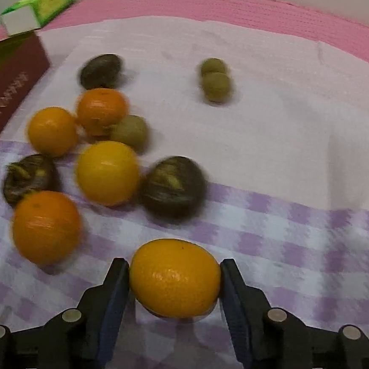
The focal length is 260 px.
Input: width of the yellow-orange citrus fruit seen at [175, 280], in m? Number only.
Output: 0.04
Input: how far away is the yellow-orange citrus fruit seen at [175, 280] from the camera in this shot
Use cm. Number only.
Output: 10
